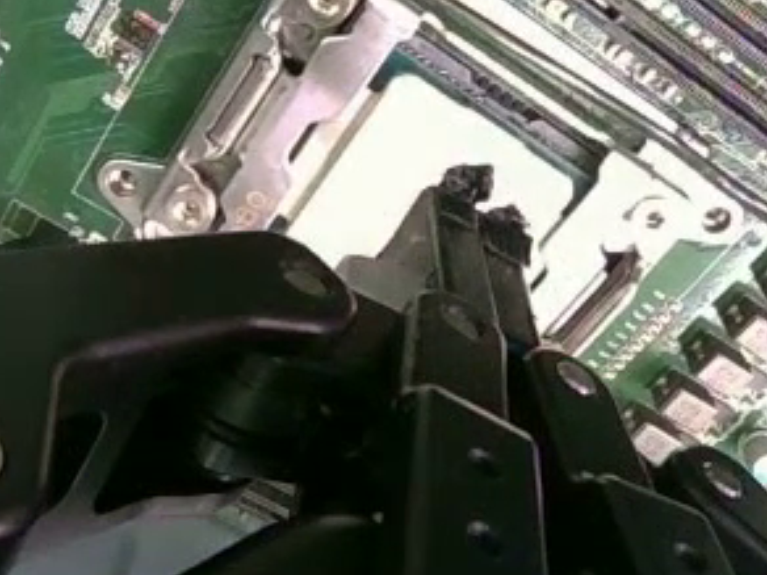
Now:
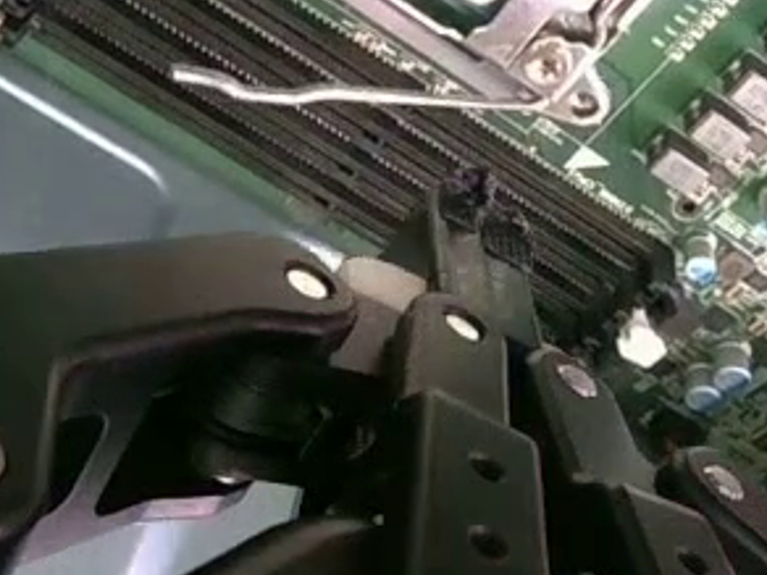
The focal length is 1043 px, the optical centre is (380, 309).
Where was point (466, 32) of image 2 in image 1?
hidden
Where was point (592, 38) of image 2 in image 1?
hidden
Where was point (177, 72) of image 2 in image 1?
hidden
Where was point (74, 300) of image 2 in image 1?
on the gripper
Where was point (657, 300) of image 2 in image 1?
out of view
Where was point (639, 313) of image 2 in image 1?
out of view
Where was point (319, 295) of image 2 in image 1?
on the gripper
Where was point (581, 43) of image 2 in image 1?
hidden
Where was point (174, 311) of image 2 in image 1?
on the gripper
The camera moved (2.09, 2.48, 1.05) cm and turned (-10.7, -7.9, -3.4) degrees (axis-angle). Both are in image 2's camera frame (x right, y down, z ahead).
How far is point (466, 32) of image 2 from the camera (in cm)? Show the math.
Same point in image 1: hidden, so can't triangulate
Depth by eye ≈ 19.0 cm
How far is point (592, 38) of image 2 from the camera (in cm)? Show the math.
Same point in image 1: hidden, so can't triangulate
Depth by eye ≈ 18.7 cm
